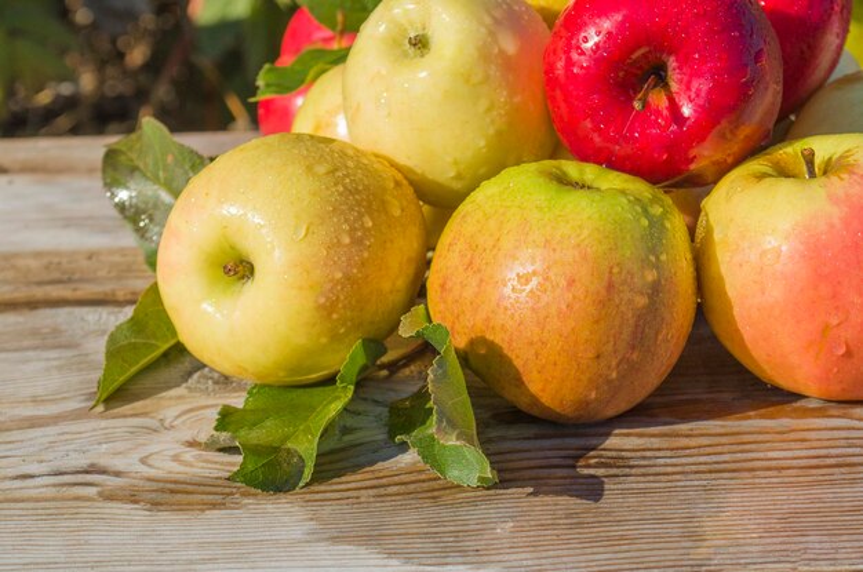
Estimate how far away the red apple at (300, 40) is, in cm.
69.1
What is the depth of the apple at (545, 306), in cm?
53.1
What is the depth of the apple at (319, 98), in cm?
61.5
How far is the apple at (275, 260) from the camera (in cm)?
55.2
